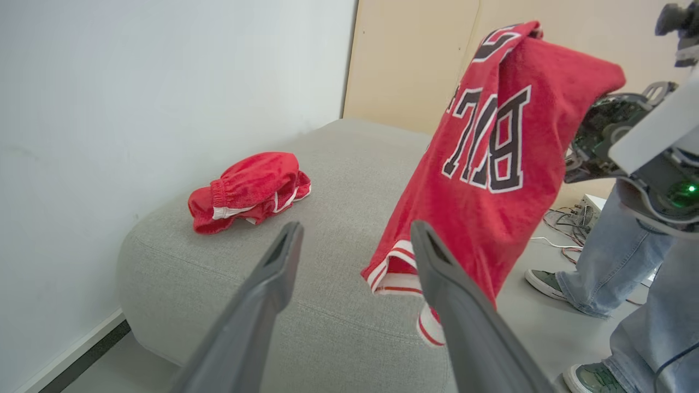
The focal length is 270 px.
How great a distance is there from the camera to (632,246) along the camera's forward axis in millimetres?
606

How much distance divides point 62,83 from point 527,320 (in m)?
1.17

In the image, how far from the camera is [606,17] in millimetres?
1025

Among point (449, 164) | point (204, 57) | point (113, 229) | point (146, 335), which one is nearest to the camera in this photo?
point (449, 164)

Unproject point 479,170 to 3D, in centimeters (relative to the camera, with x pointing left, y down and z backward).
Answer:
(-8.4, -2.5, -17.3)

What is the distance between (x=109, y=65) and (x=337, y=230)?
46.7cm

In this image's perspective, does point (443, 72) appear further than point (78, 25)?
Yes

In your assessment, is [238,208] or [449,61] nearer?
[238,208]

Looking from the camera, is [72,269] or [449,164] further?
[72,269]

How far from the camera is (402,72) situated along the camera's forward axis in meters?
1.35

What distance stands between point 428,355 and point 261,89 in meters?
0.83

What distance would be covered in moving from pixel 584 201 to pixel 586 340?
86.7cm

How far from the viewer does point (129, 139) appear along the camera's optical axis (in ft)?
1.58

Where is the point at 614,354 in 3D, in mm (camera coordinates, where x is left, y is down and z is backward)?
(-621, 342, -584)

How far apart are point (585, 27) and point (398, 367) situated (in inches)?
60.57

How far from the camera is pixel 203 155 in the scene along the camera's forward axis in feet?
2.21

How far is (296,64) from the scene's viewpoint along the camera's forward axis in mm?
959

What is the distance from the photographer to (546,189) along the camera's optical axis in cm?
16.2

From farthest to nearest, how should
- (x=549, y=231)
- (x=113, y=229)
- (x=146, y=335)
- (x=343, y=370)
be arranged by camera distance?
(x=549, y=231), (x=113, y=229), (x=146, y=335), (x=343, y=370)

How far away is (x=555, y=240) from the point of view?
1.19m

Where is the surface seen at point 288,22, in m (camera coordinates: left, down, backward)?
(0.200, -0.604, -0.840)

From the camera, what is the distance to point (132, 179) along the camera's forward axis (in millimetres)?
511

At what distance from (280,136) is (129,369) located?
79.3 cm
